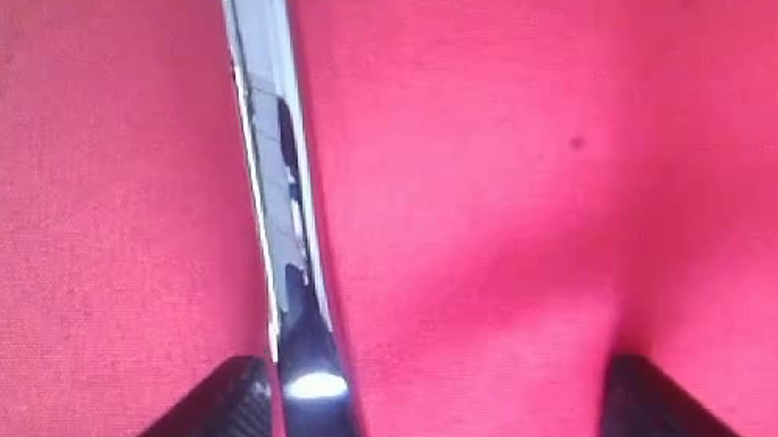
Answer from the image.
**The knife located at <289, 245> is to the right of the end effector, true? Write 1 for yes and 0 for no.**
0

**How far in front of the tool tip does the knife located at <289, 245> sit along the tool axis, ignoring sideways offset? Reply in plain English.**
The forward distance from the fingertips along the gripper's pointing direction to the knife located at <289, 245> is 9 millimeters.

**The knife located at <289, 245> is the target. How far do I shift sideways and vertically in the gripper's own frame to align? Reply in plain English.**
The alignment correction needed for the knife located at <289, 245> in the gripper's own frame is 24 millimeters to the left and 25 millimeters up.

